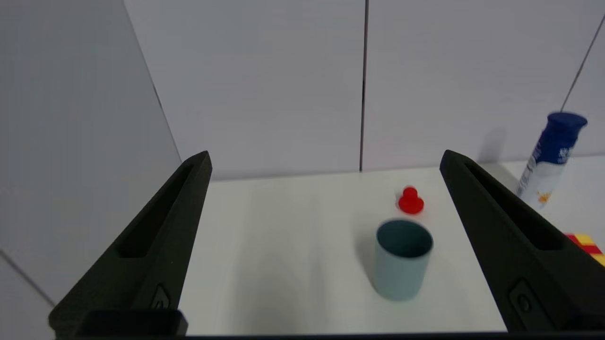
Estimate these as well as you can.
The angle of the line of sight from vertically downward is 55 deg.
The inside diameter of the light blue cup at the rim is 67 mm.
